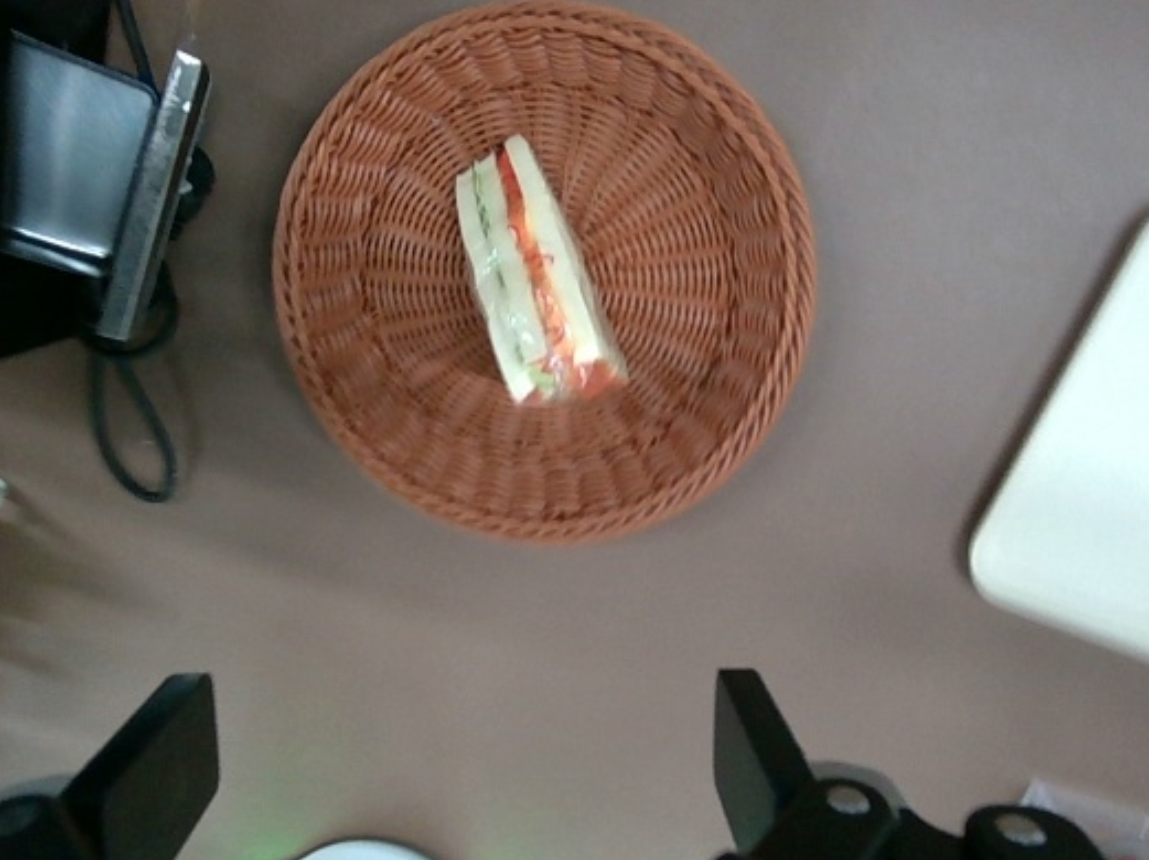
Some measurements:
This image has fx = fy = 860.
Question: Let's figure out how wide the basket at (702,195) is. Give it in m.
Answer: Looks like 0.29 m.

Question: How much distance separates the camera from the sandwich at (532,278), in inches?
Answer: The sandwich at (532,278) sits about 16 in away.

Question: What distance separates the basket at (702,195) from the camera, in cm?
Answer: Approximately 48 cm.

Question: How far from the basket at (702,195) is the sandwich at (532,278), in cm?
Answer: They're about 13 cm apart.

